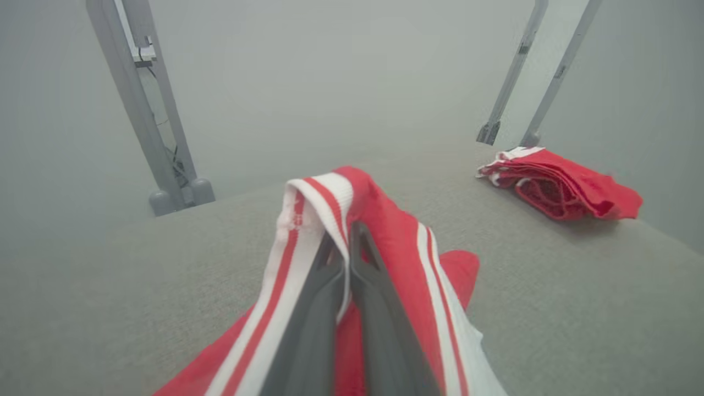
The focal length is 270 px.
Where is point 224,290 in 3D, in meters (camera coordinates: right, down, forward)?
(-0.102, 0.065, 0.218)

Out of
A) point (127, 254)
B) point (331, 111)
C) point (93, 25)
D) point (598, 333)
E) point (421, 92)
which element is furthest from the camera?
point (421, 92)

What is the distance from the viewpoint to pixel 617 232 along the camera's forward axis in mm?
327

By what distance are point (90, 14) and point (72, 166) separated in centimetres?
23.1

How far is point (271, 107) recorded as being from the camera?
21.46 inches

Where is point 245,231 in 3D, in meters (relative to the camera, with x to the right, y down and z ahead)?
(-0.107, 0.022, 0.276)

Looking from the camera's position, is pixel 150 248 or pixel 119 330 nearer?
pixel 119 330

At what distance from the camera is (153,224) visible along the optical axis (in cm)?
28.7

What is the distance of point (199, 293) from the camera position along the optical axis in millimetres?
214

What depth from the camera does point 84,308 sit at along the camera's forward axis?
198 millimetres

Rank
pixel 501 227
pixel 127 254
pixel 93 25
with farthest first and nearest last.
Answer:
1. pixel 93 25
2. pixel 501 227
3. pixel 127 254

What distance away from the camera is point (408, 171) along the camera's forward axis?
40.0 centimetres

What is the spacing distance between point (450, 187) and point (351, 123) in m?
0.374

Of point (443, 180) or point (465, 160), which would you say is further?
point (465, 160)

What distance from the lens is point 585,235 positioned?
0.313 metres

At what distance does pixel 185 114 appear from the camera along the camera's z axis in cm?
47.6

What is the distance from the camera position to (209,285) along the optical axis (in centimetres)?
22.2

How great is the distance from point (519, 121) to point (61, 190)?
1220 mm

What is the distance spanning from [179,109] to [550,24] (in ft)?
3.337

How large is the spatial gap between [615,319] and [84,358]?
16.22 inches

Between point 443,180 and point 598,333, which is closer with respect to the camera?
point 598,333

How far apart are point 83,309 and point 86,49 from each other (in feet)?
1.222

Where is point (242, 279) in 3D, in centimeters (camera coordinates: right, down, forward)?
(-9.1, 5.9, 22.8)
